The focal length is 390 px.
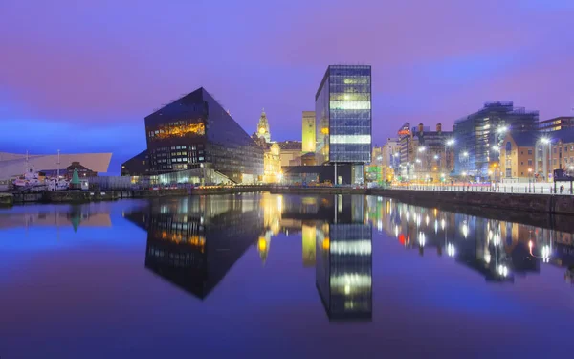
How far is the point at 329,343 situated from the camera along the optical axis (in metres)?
8.77

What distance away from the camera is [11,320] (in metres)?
10.1

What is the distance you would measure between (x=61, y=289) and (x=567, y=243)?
81.0ft

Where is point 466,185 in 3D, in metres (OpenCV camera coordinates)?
(32.67, 1.05, 71.81)

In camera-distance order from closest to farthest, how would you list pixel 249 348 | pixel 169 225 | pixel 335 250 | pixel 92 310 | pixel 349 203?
pixel 249 348 < pixel 92 310 < pixel 335 250 < pixel 169 225 < pixel 349 203

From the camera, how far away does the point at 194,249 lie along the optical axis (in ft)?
67.8

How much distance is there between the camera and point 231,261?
17.6 metres

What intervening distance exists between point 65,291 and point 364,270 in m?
10.9

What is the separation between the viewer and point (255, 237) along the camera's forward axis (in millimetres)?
24969

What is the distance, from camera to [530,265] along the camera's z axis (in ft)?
54.7

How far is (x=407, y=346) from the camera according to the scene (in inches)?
338

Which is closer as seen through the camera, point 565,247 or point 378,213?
point 565,247

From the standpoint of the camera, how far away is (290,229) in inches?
1156

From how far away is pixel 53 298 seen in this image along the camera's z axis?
12250 mm

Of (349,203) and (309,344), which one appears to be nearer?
(309,344)

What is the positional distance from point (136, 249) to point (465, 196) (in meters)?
44.1

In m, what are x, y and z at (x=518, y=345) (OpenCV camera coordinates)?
(5.08, 3.64, 8.66)

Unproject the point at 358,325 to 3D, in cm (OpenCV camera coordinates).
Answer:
(180, 367, 996)

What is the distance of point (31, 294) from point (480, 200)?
4768cm

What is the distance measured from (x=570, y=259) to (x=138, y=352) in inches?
729

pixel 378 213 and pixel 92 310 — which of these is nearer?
pixel 92 310

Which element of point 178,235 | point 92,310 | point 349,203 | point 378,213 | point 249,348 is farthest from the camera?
point 349,203

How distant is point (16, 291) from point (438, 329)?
12946mm
